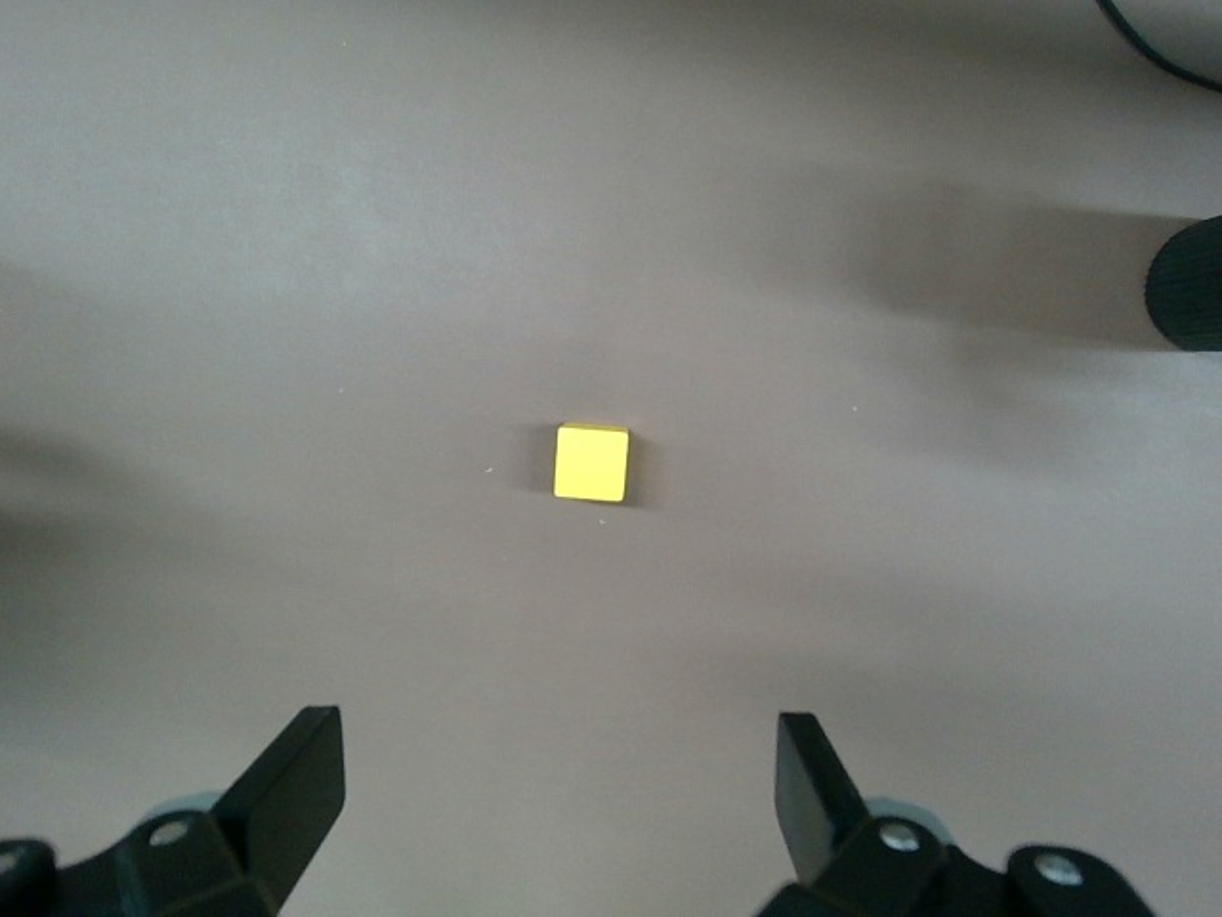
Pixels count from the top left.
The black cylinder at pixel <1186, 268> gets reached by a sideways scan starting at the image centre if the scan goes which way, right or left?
Right
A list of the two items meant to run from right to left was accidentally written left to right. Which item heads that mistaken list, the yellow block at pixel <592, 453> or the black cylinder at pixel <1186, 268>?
The yellow block
